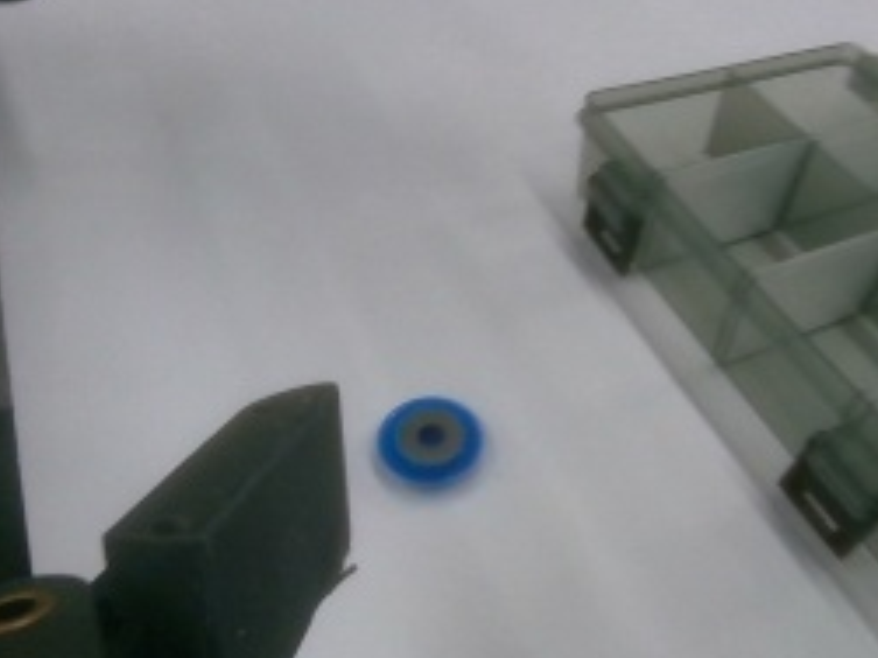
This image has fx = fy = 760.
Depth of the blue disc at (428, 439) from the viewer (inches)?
8.3 inches.
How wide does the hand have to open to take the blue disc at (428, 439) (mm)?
28 millimeters.
